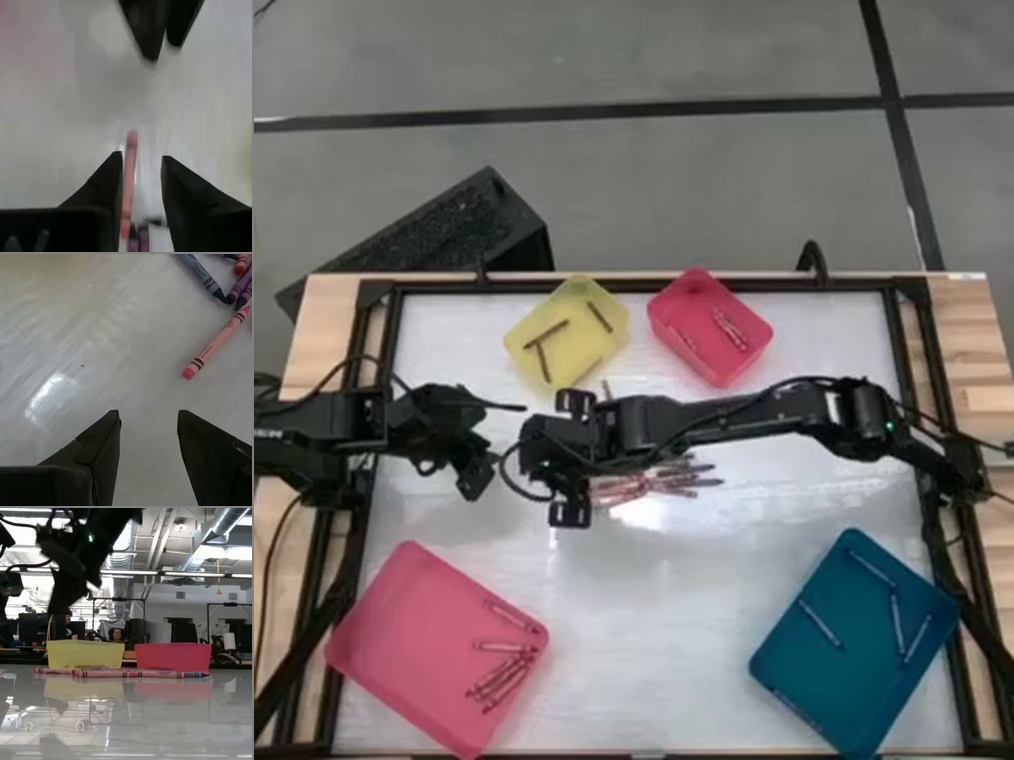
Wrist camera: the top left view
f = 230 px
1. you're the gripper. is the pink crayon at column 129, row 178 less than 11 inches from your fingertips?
yep
